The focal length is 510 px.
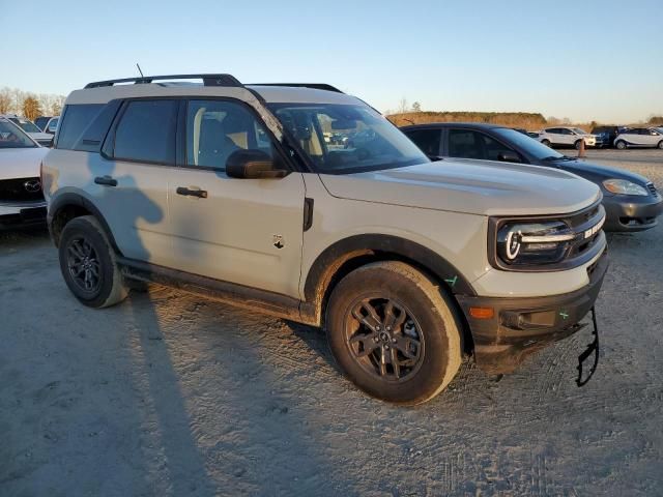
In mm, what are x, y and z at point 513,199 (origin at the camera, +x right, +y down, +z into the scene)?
(969, -262, 2732)

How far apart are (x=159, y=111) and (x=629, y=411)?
154 inches

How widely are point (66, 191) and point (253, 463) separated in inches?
130

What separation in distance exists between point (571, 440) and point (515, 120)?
179 feet

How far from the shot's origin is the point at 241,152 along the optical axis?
10.7ft

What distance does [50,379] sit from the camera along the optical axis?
3.45m

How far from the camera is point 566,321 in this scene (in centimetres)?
278

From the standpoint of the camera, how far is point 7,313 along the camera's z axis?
464cm

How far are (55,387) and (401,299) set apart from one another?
2.32 meters

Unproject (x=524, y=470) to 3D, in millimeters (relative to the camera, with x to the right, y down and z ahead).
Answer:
(955, 1099, 2535)

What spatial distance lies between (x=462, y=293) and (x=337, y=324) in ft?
2.78

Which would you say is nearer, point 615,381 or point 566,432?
point 566,432

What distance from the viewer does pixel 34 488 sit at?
244cm

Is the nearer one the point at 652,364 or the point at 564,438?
the point at 564,438

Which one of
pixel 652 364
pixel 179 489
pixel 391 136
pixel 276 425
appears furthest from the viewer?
pixel 391 136

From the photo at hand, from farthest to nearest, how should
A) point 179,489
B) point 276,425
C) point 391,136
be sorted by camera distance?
point 391,136
point 276,425
point 179,489

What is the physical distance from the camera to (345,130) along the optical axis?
3.86m

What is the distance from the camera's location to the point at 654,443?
8.84ft

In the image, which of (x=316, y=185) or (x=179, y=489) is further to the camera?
(x=316, y=185)

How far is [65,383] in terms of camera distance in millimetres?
3398

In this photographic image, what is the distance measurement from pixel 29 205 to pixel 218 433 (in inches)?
226

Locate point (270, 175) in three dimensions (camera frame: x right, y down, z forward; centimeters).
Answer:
(-39, -47, 328)

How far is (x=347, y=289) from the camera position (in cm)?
312
